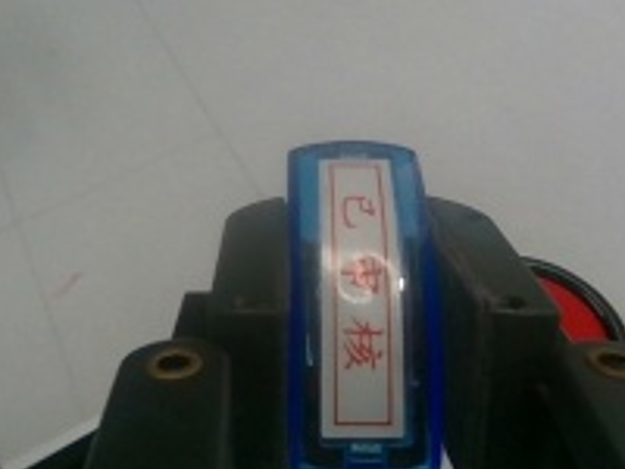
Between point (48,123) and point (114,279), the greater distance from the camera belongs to point (48,123).
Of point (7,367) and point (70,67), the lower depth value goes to point (7,367).
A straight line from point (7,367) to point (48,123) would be 11.8 cm long.
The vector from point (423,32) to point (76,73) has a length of 16.6 cm.
